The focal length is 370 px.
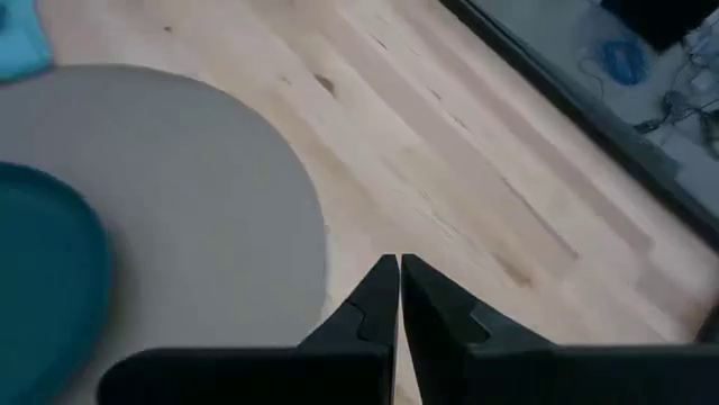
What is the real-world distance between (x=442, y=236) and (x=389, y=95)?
0.556 ft

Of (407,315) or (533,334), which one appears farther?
(407,315)

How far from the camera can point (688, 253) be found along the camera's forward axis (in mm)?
392

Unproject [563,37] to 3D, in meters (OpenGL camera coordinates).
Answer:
(1.064, 0.877, -1.899)

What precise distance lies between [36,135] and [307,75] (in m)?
0.248

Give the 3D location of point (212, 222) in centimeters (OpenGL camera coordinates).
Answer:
(-12.5, -1.5, -30.5)

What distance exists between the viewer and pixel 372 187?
13.80 inches

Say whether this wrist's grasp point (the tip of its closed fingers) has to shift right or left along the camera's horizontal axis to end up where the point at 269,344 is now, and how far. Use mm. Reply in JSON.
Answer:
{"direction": "left", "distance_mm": 80}

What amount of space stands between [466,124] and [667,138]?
1881mm

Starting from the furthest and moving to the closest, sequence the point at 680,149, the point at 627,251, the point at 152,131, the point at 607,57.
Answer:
the point at 607,57
the point at 680,149
the point at 627,251
the point at 152,131

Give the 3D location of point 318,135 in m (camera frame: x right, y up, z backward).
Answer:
(-0.043, 0.068, -0.363)

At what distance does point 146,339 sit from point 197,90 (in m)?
0.231

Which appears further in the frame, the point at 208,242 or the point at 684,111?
the point at 684,111

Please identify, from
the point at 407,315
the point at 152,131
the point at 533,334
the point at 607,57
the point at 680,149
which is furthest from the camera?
the point at 607,57

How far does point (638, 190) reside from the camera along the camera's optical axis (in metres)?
0.418

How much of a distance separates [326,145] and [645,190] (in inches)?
14.67

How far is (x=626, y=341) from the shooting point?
1.095 ft

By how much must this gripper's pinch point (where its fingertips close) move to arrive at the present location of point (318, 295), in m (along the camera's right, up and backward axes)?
(-0.046, -0.055, -0.188)

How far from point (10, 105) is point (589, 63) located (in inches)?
87.12

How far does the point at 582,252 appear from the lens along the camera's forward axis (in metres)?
0.366

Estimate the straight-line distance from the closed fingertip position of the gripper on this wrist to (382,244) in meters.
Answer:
0.219

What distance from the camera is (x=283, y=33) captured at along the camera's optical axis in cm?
41.2

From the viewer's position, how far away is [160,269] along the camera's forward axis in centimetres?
28.1

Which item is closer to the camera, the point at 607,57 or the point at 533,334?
the point at 533,334

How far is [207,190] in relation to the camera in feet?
1.036

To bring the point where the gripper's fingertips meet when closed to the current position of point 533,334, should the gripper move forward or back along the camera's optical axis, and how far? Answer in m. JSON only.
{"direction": "back", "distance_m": 0.049}

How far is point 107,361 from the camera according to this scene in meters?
0.250
